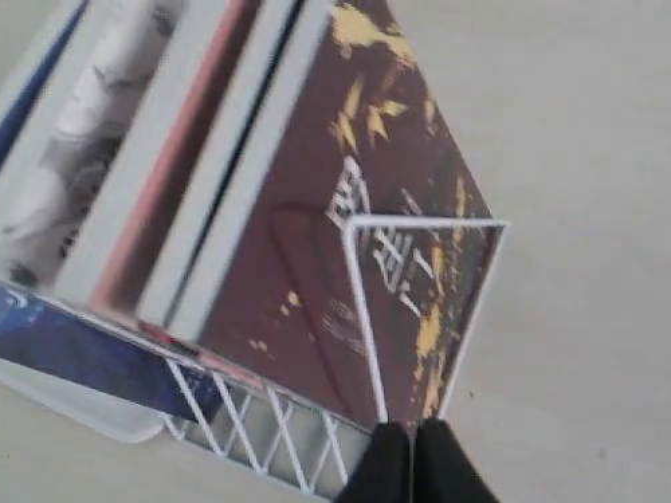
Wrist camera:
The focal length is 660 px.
The sideways correction needed to align the end effector with the blue book located at column 67, row 346 is 0.142 m to the left.
The distance separating the maroon cover located at column 350, row 175 from the fingertips is 0.147 m.
Counting only the direction the gripper points, the blue book located at column 67, row 346 is ahead of the jaw tips by 0.153 m.
